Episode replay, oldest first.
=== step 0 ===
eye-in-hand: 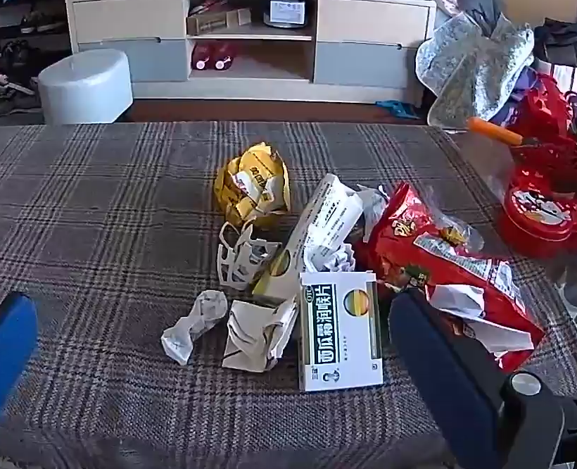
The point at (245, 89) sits 167 cm from the camera.
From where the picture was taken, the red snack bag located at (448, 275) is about 38 cm away.
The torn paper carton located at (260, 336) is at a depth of 35 cm.
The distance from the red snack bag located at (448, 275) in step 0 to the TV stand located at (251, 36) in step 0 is 146 cm.
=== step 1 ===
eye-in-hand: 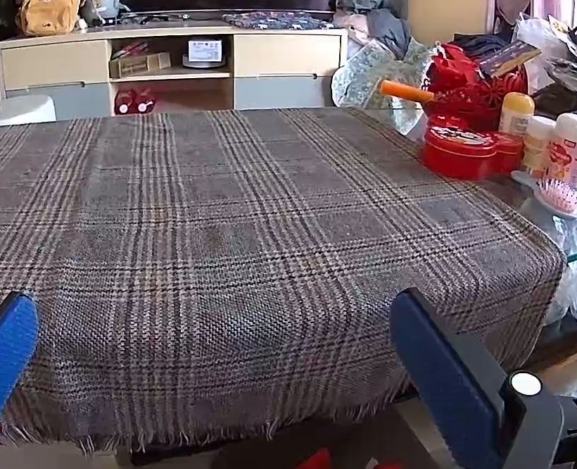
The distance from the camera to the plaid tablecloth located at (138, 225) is 39 cm.
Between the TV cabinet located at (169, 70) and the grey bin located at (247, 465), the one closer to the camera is the grey bin.
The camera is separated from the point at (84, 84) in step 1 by 150 cm.
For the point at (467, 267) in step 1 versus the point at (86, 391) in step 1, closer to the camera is the point at (86, 391) in step 1.
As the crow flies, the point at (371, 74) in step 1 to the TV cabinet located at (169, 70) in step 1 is 88 cm.
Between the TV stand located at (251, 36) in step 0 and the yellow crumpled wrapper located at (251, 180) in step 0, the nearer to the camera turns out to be the yellow crumpled wrapper.
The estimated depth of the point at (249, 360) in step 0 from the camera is 36 cm.
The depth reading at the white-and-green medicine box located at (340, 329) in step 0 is 35 cm.
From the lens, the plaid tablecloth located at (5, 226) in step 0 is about 46 cm away.
